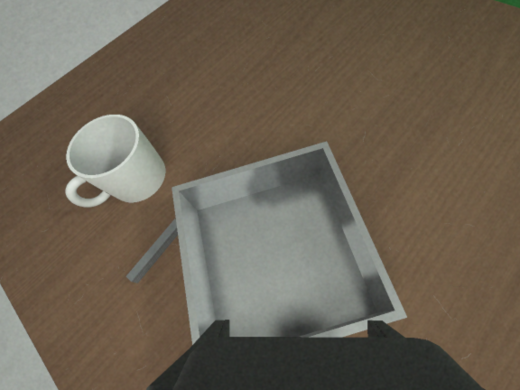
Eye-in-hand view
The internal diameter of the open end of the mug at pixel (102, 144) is 74 mm.
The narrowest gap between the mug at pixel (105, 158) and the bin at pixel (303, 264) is 52 mm.
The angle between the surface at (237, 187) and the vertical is 0°.
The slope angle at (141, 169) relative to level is 88°.
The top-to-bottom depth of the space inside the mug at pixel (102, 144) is 74 mm.
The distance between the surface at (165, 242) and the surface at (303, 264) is 154 mm.
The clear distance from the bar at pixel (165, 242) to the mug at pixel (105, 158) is 54 mm.
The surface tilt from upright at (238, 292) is 90°.
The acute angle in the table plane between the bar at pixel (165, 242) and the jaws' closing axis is 54°.
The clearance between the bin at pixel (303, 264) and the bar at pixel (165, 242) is 12 mm.
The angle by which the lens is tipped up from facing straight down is 24°.
